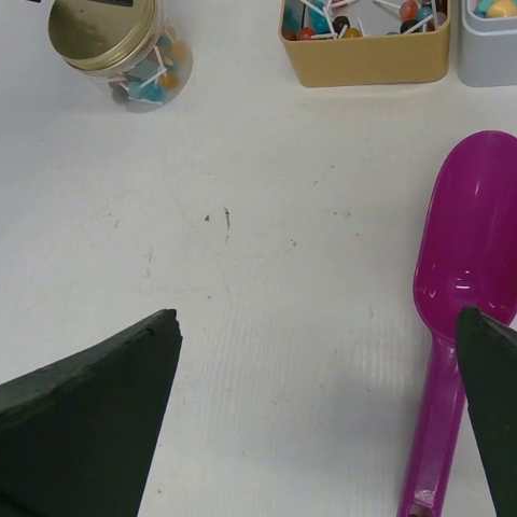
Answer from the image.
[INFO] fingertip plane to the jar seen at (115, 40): 24.3 centimeters.
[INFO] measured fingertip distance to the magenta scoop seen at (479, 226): 15.4 centimeters.
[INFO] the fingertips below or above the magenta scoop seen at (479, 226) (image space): Below.
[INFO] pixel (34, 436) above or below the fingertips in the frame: Below.
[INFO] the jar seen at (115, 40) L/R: Left.
